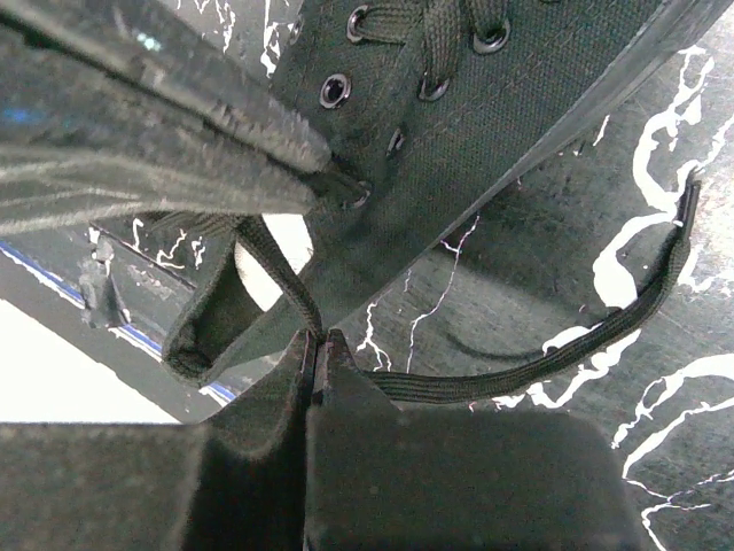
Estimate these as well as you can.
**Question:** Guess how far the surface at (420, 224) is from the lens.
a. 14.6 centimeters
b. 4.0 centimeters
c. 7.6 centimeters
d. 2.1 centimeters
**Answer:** a. 14.6 centimeters

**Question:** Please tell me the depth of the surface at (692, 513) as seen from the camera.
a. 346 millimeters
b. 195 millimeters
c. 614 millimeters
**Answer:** b. 195 millimeters

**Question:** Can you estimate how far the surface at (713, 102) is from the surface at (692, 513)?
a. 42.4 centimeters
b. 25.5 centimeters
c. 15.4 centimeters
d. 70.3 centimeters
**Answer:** c. 15.4 centimeters

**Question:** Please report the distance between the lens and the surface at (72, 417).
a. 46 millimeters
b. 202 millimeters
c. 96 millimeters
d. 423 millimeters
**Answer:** d. 423 millimeters

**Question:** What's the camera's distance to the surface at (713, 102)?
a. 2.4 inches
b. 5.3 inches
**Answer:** b. 5.3 inches

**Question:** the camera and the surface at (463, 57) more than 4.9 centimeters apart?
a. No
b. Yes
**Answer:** b. Yes

